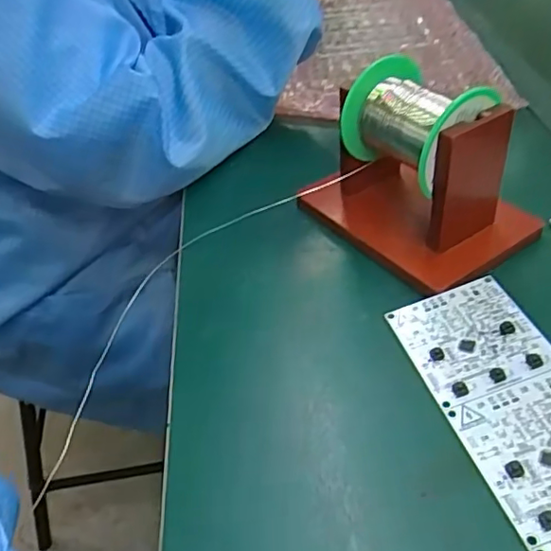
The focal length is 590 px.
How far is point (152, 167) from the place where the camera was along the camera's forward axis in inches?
17.38

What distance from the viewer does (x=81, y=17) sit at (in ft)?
1.436

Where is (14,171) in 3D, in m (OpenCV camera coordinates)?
(-0.221, -0.088, 0.501)

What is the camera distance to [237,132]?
1.603 feet

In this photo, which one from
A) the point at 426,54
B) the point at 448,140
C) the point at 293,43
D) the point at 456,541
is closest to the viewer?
the point at 456,541

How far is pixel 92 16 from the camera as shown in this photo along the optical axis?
0.440 meters

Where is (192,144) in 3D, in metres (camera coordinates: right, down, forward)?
(-0.061, -0.097, 0.438)

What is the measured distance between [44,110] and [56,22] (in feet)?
0.215

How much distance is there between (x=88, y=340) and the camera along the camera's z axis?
0.668 meters

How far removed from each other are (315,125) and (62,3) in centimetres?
22.6

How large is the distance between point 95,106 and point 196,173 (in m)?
0.088

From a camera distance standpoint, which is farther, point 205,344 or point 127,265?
point 127,265

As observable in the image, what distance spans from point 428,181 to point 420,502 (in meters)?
0.176

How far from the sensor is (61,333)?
66.0 cm

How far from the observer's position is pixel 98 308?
2.136 ft

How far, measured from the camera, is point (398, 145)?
0.366m

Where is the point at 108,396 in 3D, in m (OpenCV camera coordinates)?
(-0.199, 0.144, 0.702)

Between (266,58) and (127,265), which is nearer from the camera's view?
(266,58)

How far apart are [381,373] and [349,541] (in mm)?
93

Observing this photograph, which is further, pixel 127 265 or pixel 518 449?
pixel 127 265

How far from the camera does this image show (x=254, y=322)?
35.6cm

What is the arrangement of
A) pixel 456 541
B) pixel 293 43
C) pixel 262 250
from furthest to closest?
pixel 293 43 > pixel 262 250 > pixel 456 541

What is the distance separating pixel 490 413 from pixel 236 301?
0.163 metres
